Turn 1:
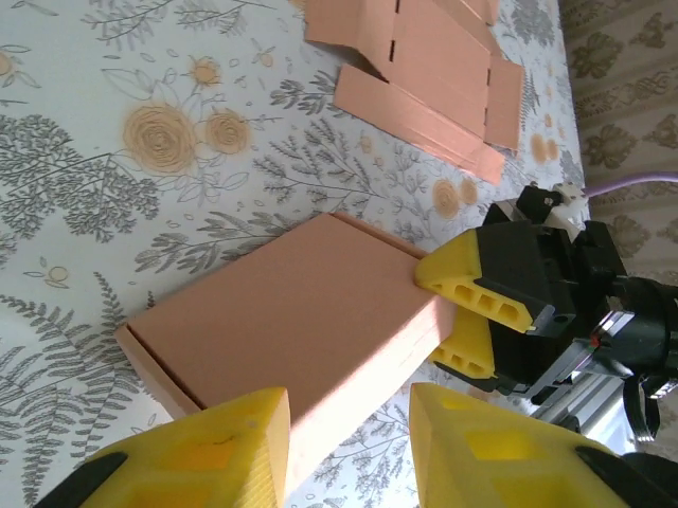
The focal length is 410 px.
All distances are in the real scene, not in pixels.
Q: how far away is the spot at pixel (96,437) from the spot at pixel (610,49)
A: about 30.5 inches
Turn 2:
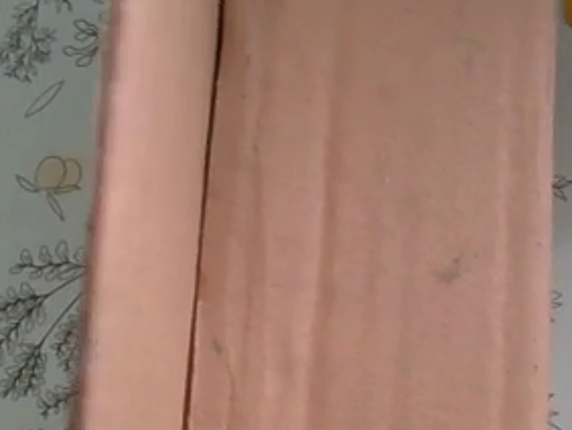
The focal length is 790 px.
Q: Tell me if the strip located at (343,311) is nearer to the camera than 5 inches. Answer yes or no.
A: yes
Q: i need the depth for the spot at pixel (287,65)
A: about 3.4 inches
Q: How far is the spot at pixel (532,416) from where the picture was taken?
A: about 3.1 inches
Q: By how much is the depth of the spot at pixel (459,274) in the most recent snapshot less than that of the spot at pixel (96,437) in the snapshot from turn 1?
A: 5.0 inches
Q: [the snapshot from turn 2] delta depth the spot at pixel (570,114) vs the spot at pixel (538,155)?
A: about 4.1 inches
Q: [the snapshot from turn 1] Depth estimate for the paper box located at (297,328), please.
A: about 7.9 inches
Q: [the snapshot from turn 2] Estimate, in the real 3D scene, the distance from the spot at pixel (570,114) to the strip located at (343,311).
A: about 5.0 inches
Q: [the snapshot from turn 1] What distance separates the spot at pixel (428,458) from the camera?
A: about 2.9 inches
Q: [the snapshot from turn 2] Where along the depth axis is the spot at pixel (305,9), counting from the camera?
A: about 3.4 inches
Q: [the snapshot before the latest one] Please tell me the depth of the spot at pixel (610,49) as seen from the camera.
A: about 24.1 inches
